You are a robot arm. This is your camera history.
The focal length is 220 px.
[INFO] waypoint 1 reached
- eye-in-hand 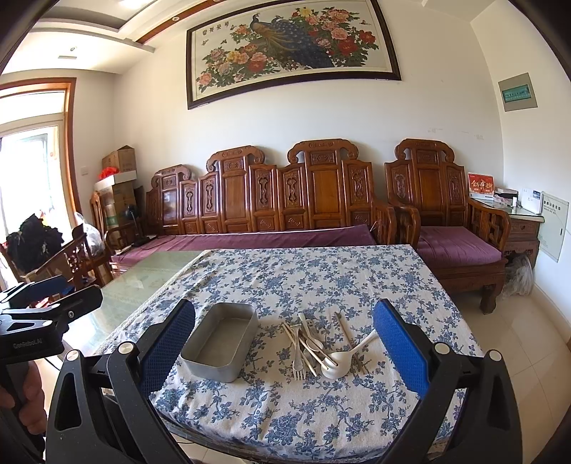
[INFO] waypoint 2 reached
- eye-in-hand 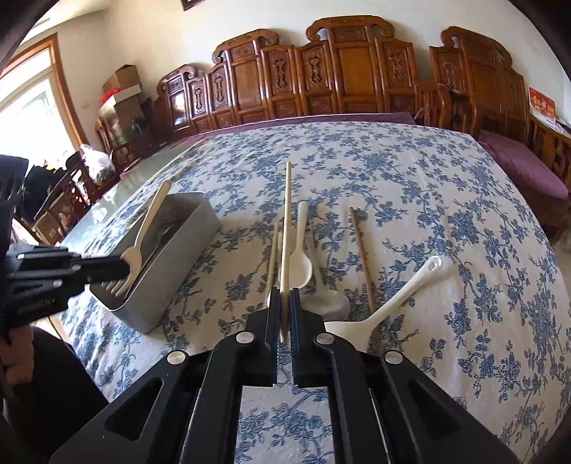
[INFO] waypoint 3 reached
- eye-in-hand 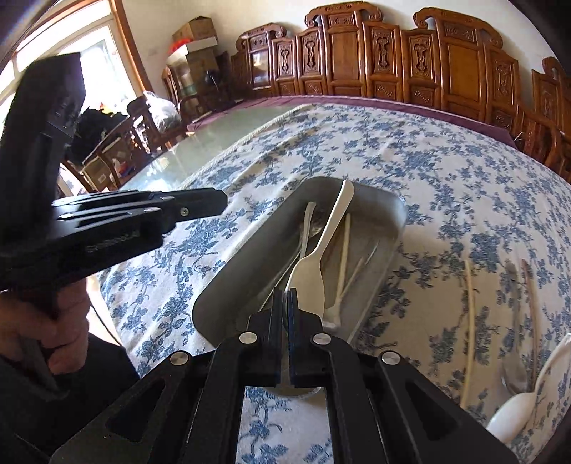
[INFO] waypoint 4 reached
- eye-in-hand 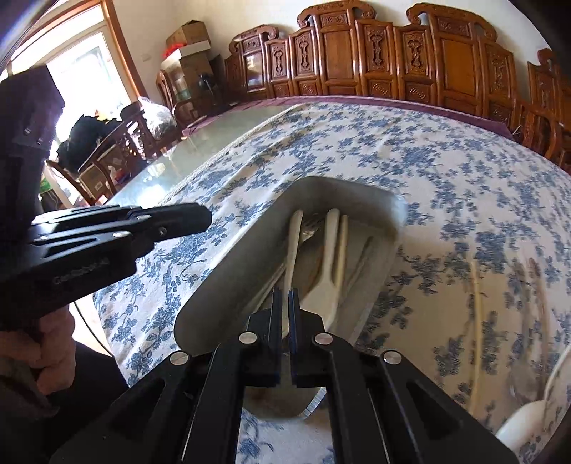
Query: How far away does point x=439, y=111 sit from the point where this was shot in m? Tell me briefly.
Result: It's 0.70 meters away.
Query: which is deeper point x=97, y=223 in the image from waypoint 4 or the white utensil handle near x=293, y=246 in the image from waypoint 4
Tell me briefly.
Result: My answer is the white utensil handle near x=293, y=246 in the image from waypoint 4.
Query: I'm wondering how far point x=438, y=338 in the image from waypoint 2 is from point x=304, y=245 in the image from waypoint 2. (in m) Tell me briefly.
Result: Estimated: 0.18 meters.
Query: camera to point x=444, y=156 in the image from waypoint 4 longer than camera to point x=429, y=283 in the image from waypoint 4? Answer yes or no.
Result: Yes.
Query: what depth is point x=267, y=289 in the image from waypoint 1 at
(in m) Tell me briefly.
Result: Close to 0.68 meters.
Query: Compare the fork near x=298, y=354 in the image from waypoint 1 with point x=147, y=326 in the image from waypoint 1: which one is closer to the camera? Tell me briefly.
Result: The fork near x=298, y=354 in the image from waypoint 1 is closest.
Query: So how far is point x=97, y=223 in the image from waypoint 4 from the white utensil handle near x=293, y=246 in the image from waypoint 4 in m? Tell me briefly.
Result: Approximately 0.17 meters.
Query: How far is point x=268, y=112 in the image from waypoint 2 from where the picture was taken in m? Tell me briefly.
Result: The depth is 1.24 meters.
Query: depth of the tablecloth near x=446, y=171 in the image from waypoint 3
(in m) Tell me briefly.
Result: Estimated at 0.29 meters.
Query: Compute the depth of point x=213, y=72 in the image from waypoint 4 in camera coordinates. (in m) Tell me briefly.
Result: Around 1.52 meters.
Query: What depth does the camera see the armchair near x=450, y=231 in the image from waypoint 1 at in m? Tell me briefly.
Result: It's about 1.17 meters away.
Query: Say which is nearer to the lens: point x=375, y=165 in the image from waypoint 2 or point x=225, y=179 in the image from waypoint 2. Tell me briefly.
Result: That's point x=375, y=165 in the image from waypoint 2.
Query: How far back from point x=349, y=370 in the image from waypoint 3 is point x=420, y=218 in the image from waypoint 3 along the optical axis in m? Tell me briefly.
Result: Just about 0.18 meters.
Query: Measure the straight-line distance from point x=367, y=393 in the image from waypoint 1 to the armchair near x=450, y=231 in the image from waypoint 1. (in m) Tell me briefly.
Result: Close to 1.34 meters.
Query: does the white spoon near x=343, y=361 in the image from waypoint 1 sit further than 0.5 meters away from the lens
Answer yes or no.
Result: No.
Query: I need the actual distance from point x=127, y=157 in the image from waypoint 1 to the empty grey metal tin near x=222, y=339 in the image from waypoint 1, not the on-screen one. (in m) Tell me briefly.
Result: About 2.29 meters, straight-line.
